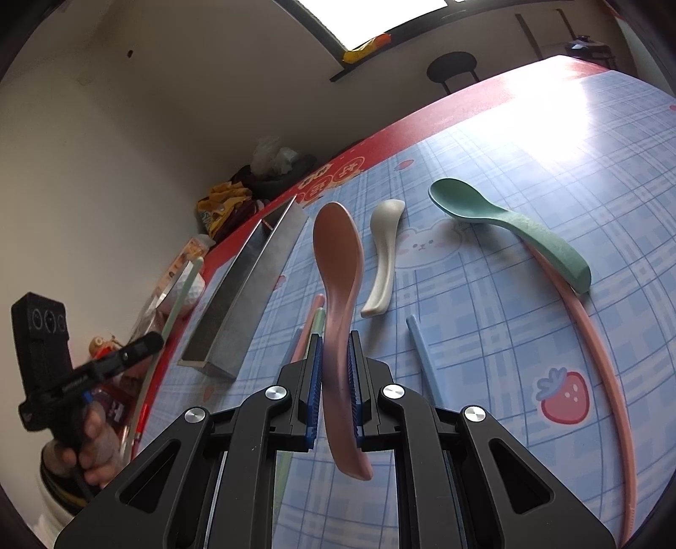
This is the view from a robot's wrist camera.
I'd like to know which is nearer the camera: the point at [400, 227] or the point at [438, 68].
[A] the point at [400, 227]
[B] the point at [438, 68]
[A] the point at [400, 227]

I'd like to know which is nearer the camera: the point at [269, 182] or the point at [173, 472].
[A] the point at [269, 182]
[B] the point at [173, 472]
[B] the point at [173, 472]

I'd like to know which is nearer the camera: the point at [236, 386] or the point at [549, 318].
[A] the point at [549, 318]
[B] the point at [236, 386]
[A] the point at [549, 318]

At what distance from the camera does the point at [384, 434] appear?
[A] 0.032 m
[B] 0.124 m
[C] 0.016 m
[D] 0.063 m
[D] 0.063 m

